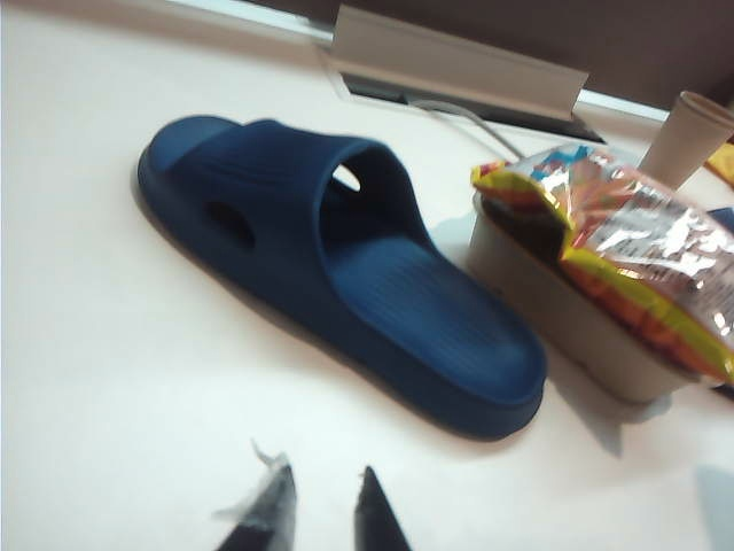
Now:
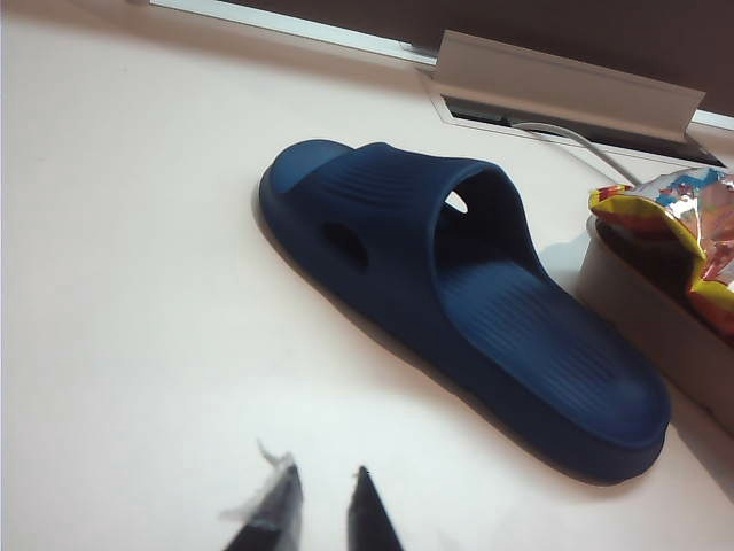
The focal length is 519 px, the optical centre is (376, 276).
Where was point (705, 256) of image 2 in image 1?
[574, 227]
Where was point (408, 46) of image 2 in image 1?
[306, 21]
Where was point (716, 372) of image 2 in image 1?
[587, 331]
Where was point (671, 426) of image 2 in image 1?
[548, 382]
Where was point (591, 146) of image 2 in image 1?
[483, 124]
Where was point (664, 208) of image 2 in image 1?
[537, 183]
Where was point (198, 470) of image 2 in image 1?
[73, 466]
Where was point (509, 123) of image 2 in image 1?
[407, 101]
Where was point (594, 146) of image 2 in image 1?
[486, 124]
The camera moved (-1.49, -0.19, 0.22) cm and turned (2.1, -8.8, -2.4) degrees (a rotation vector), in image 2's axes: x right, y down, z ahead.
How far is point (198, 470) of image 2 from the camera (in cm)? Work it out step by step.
Same point in image 1: (73, 466)
Lens distortion: small
With the camera's turn undone = (73, 466) rotated by (-2.1, 8.8, 2.4) degrees = (161, 462)
Parallax in x = 161 - 198 = -37 px
Pixels from centre = 161 - 376 = -215 px
Depth = (focal length · move right - pixels from centre · move ahead) / parallax = (519 · (-1.49) - (-215) · 0.22) / (-37) = (-773.31 - (-47.3)) / (-37) = -726.01 / (-37) = 19.6 cm
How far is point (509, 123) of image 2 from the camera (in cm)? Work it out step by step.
Same point in image 1: (407, 101)
Lens distortion: small
With the camera's turn undone = (407, 101) rotated by (-2.1, 8.8, 2.4) degrees = (495, 121)
Parallax in x = 495 - 509 = -14 px
Pixels from centre = 495 - 376 = 119 px
Depth = (focal length · move right - pixels from centre · move ahead) / parallax = (519 · (-1.49) - 119 · 0.22) / (-14) = (-773.31 - 26.18) / (-14) = -799.49 / (-14) = 57.1 cm
